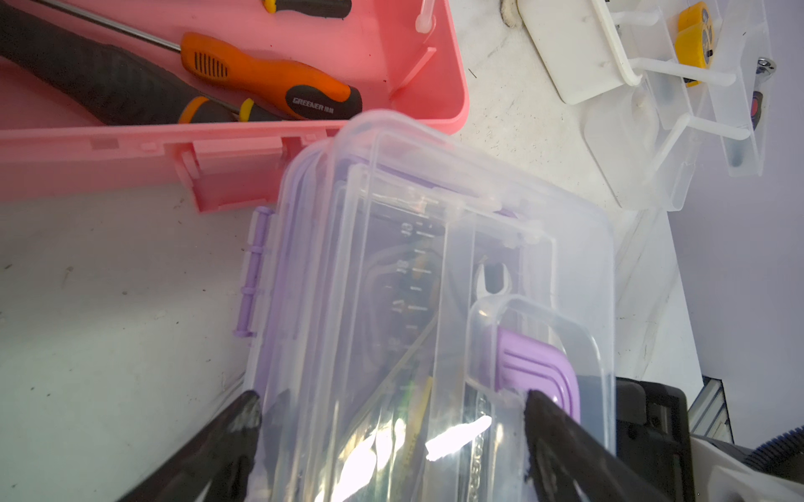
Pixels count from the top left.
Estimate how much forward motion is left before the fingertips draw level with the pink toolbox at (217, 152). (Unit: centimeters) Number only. 5.6
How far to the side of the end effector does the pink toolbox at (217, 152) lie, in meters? 0.073 left
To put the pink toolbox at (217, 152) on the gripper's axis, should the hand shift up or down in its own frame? up
